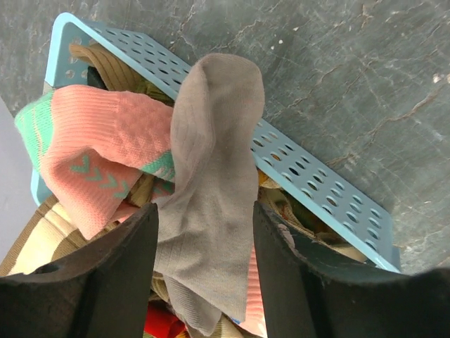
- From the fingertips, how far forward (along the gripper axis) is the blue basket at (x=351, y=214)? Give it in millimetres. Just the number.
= 16
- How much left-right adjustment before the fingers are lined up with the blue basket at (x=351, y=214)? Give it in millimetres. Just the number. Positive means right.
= +90
